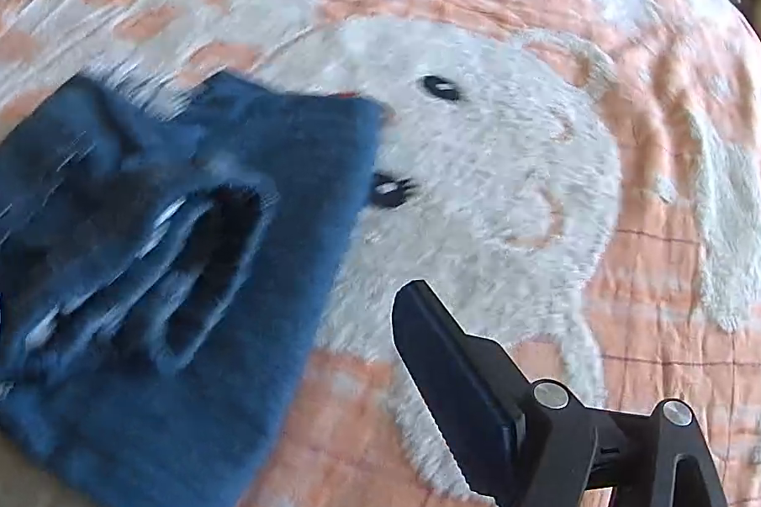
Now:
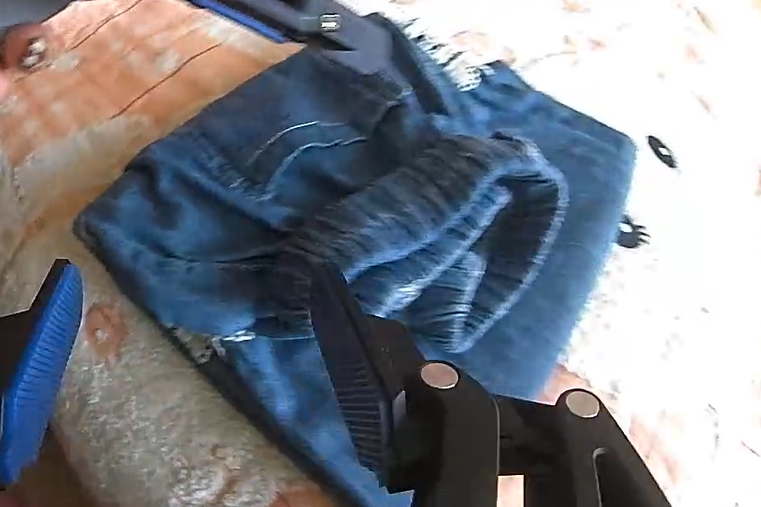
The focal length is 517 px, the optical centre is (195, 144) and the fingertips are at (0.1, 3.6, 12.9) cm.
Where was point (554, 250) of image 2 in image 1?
[266, 247]
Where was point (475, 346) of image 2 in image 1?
[195, 361]
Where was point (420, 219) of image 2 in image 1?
[102, 260]
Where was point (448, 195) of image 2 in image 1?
[127, 232]
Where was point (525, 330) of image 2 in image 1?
[256, 329]
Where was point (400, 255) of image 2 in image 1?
[82, 299]
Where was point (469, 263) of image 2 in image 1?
[168, 284]
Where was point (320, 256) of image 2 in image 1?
[10, 320]
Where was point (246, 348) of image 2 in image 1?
[3, 403]
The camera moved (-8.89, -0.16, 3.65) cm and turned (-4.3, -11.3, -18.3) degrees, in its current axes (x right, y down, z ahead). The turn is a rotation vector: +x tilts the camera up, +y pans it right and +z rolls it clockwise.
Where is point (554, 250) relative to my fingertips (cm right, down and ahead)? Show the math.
In image 1: (266, 247)
Lens distortion: too large to triangulate
Estimated depth ≈ 18.5 cm
Right of the camera ≈ 15.9 cm
Down from the camera ≈ 4.7 cm
Offset = (right, down, depth) - fingertips = (15.9, 4.7, 18.5) - (0.1, 3.6, 12.9) = (15.8, 1.1, 5.6) cm
Between the fingers? no
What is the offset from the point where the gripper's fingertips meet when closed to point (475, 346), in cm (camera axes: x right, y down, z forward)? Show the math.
In image 1: (195, 361)
Lens distortion: too large to triangulate
Estimated depth ≈ 17.0 cm
Right of the camera ≈ 11.0 cm
Down from the camera ≈ 8.0 cm
Offset = (right, down, depth) - fingertips = (11.0, 8.0, 17.0) - (0.1, 3.6, 12.9) = (10.9, 4.4, 4.1) cm
Between the fingers? no
